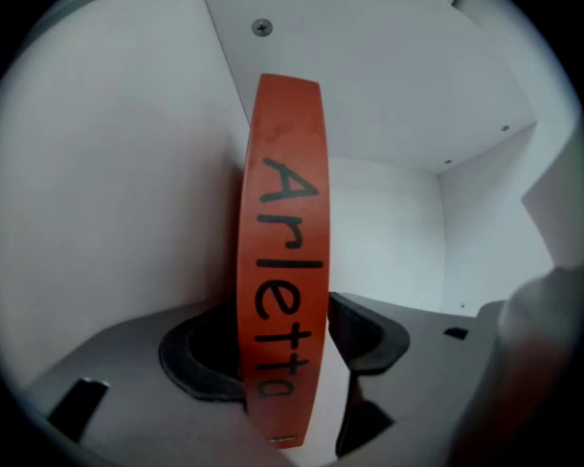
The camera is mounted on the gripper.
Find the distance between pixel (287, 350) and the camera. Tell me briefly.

Estimated at 0.064 m.

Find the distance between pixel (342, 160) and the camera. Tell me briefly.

Estimated at 0.214 m.

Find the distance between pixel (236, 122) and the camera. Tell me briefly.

Estimated at 0.107 m.

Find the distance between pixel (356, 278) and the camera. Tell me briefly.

Estimated at 0.204 m.

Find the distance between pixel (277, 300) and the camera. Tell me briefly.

Estimated at 0.064 m.

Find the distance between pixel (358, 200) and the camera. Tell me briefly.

Estimated at 0.210 m.

